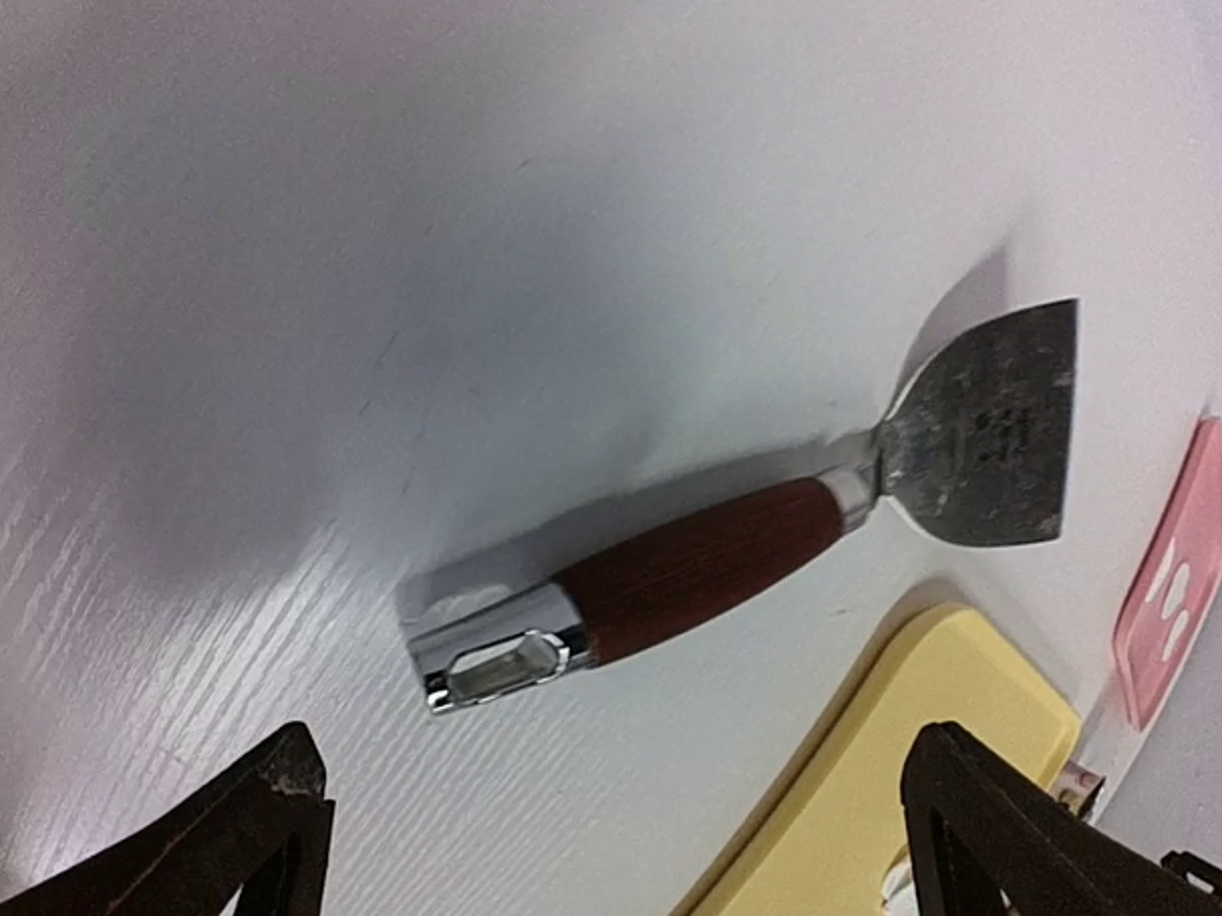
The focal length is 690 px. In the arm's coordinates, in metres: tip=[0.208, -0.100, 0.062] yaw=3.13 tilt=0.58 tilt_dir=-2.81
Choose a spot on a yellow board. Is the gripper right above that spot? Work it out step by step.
Yellow board: pixel (820, 856)
Spot straight below the gripper: (485, 601)
Gap right in the image: about 0.133 m
Gap up in the image: about -0.176 m
Image right, in the arm's axes = (cos(yaw), sin(yaw)) = (cos(3.13), sin(3.13)) = (-1.000, 0.012)
Image up, in the arm's axes = (-sin(yaw), cos(yaw)) = (-0.012, -1.000)
Move = gap right * image right + gap up * image up = 0.133 * (-1.000, 0.012) + (-0.176) * (-0.012, -1.000) = (-0.131, 0.178) m
Goal = tip + move = (0.208, -0.100) + (-0.131, 0.178) = (0.077, 0.078) m
Length of the move = sqrt((-0.131)^2 + 0.178^2) = 0.221 m
Lined up (within 0.02 m)? 0.221 >= 0.02, so no
